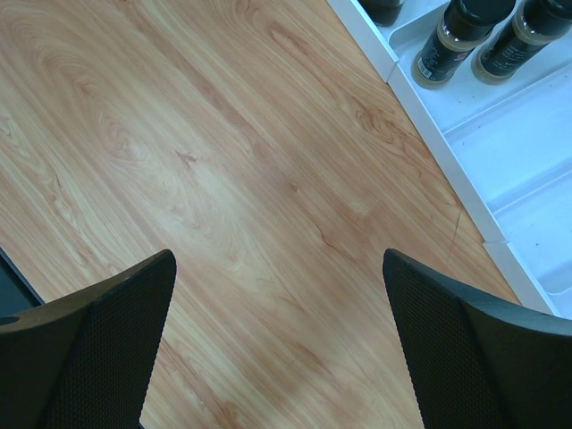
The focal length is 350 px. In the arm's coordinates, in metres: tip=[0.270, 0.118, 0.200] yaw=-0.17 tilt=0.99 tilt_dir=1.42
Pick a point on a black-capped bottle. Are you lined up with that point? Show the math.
Black-capped bottle: pixel (467, 22)
Going straight down, the gripper lands at: (289, 258)
Gap right in the picture ~ 0.128 m
Gap up in the picture ~ 0.162 m
Picture right, in the arm's axes = (cos(yaw), sin(yaw)) = (cos(-0.17), sin(-0.17)) = (0.986, -0.169)
Picture up, in the arm's axes = (-sin(yaw), cos(yaw)) = (0.169, 0.986)
Move = gap right * picture right + gap up * picture up = 0.128 * (0.986, -0.169) + 0.162 * (0.169, 0.986) = (0.154, 0.138) m
Goal = tip + move = (0.270, 0.118) + (0.154, 0.138) = (0.424, 0.256) m
Distance to move = sqrt(0.154**2 + 0.138**2) = 0.207 m
Lined up (within 0.02 m)? 0.207 >= 0.02, so no
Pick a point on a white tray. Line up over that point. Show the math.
White tray: pixel (499, 142)
Going straight down, the gripper lands at: (289, 258)
Gap right in the picture ~ 0.200 m
Gap up in the picture ~ 0.107 m
Picture right, in the arm's axes = (cos(yaw), sin(yaw)) = (cos(-0.17), sin(-0.17)) = (0.986, -0.169)
Picture up, in the arm's axes = (-sin(yaw), cos(yaw)) = (0.169, 0.986)
Move = gap right * picture right + gap up * picture up = 0.200 * (0.986, -0.169) + 0.107 * (0.169, 0.986) = (0.215, 0.072) m
Goal = tip + move = (0.270, 0.118) + (0.215, 0.072) = (0.485, 0.190) m
Distance to move = sqrt(0.215**2 + 0.072**2) = 0.227 m
Already lined up (within 0.02 m)? 0.227 >= 0.02, so no
